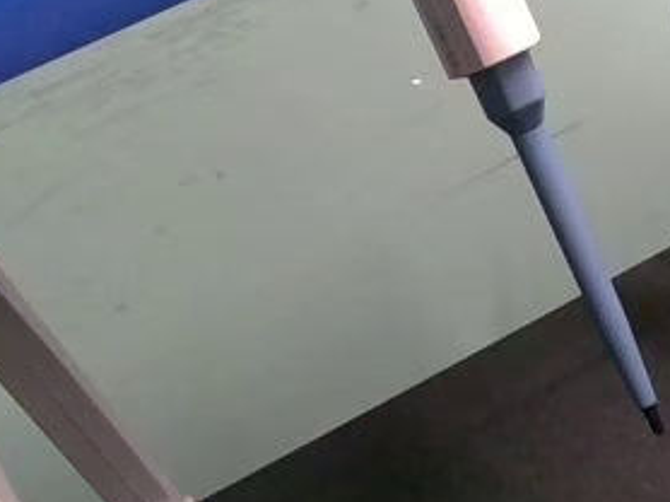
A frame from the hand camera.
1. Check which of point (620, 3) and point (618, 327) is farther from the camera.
Point (620, 3)
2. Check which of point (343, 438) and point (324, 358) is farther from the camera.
Point (324, 358)
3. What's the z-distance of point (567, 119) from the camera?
About 73.2 cm
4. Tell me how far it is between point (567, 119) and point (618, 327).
About 51.5 cm
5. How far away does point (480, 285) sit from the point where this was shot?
About 76.1 cm
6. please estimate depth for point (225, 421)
About 74.7 cm
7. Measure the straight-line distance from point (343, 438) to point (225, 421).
About 34.2 cm
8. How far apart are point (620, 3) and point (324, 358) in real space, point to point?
About 36.0 cm
